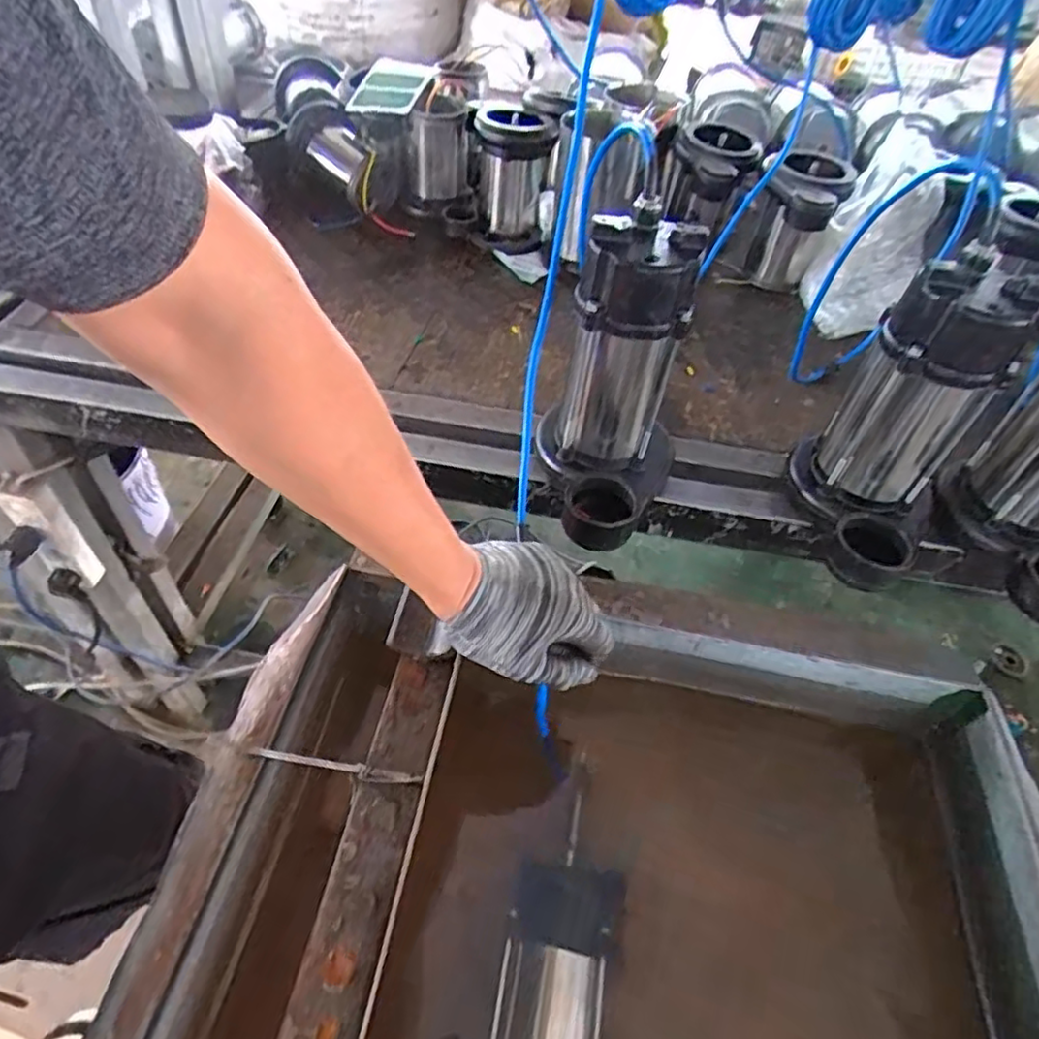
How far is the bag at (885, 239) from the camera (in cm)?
88.0
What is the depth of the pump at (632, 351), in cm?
54.8
